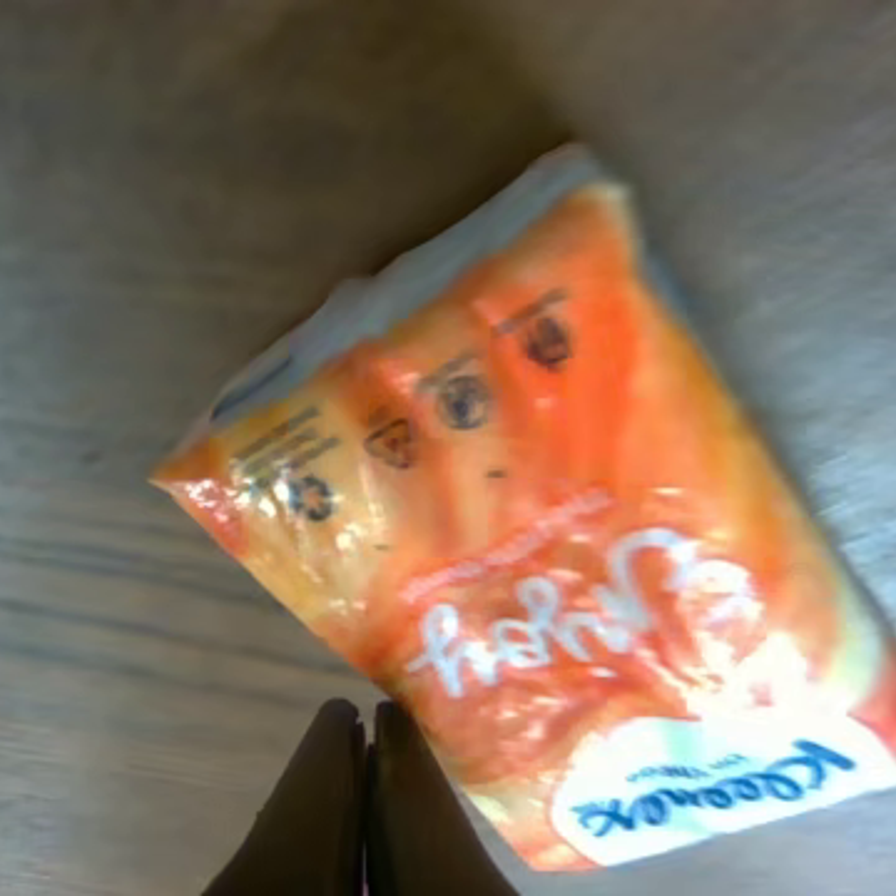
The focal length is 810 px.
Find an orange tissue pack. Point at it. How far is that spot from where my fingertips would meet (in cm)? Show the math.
Where the fingertips would meet: at (359, 741), depth ≈ 9.5 cm
Orange tissue pack: at (571, 521), depth ≈ 8.5 cm
Forward = object depth − fingertip depth = 8.5 − 9.5 = -1.0 cm
Right of the fingertips ≈ 2.2 cm
Down from the fingertips ≈ -2.7 cm
Total distance = √(forward² + right² + down²) = √((-1.0)² + 2.2² + (-2.7)²) = 3.6 cm
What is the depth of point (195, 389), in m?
0.105
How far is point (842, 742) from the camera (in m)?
0.096
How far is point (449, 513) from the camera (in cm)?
8.6
